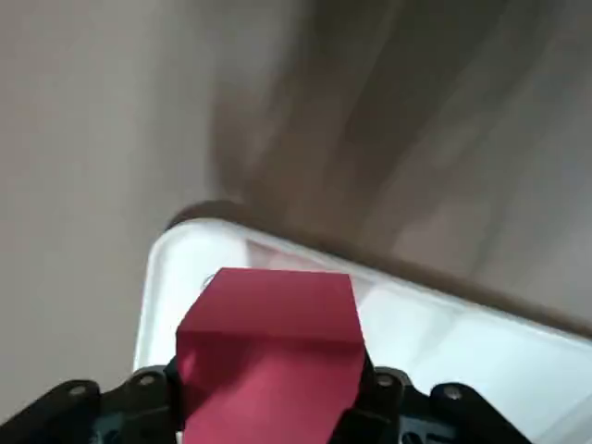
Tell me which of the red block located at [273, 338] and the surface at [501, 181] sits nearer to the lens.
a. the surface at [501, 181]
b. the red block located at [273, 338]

b. the red block located at [273, 338]

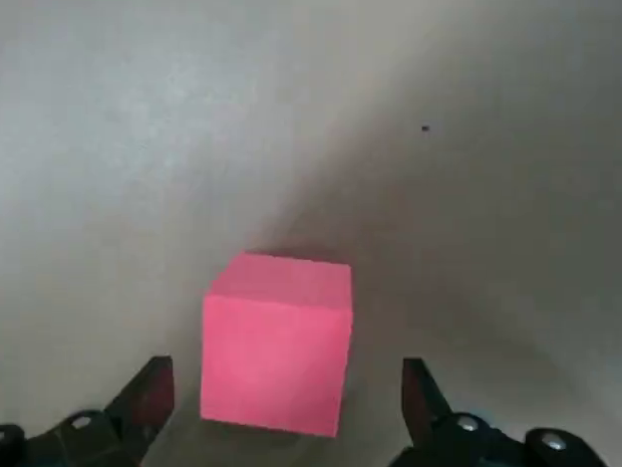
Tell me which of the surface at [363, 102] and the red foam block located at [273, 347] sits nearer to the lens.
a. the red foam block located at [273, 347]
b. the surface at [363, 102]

a. the red foam block located at [273, 347]

